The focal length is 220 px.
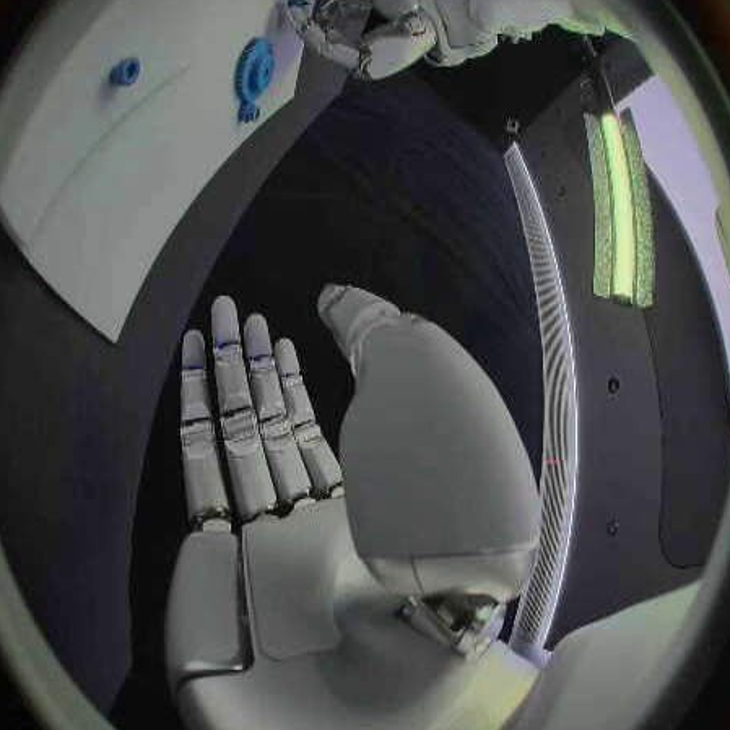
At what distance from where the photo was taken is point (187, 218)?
161 mm

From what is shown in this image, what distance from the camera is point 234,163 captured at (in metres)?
0.201

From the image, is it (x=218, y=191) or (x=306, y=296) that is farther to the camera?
(x=306, y=296)

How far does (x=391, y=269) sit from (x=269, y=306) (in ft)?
0.659

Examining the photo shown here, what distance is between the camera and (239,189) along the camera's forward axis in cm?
24.5

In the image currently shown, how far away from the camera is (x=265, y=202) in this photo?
0.302m

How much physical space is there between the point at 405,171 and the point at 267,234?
1.137 feet

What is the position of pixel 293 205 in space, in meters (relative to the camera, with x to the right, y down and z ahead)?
(-0.117, -0.213, 0.317)

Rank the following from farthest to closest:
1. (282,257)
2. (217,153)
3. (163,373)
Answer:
1. (282,257)
2. (163,373)
3. (217,153)

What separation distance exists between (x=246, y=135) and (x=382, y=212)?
258mm

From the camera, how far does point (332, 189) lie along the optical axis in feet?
1.147

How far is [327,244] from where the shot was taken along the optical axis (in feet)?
1.058

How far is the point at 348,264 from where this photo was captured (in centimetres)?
32.7

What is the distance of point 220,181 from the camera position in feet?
0.623

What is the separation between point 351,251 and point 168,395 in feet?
1.038

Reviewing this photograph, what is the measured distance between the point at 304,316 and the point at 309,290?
0.110 ft

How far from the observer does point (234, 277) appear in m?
0.264

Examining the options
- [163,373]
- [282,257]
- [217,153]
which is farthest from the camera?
[282,257]

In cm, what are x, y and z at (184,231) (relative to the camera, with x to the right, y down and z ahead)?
(-18.7, -11.3, 16.5)

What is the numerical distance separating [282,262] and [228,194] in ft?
0.363

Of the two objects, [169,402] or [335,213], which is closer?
[169,402]

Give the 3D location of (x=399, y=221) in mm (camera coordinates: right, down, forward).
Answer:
(67, -219, 385)

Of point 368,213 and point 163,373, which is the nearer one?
point 163,373
